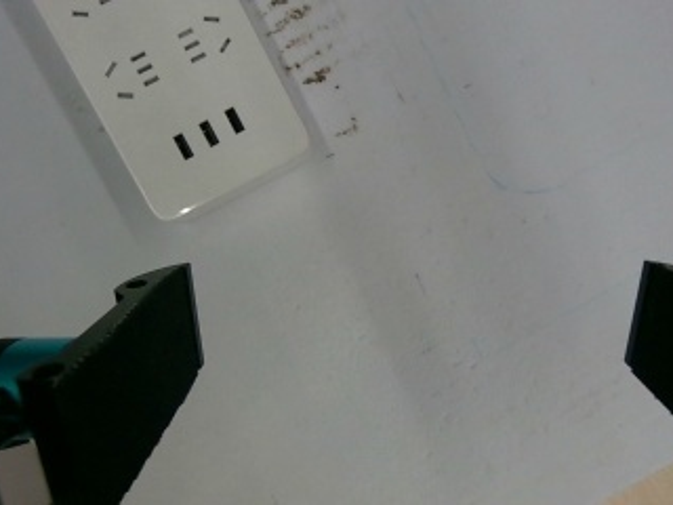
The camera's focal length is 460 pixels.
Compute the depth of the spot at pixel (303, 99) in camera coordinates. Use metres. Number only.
0.254
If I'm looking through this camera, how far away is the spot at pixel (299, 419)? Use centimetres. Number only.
26.7
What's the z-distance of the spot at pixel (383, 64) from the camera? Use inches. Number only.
10.0
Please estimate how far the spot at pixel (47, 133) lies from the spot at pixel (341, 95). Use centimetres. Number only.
16.0
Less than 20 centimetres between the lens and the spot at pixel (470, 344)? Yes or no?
No
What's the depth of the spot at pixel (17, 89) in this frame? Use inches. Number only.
9.9
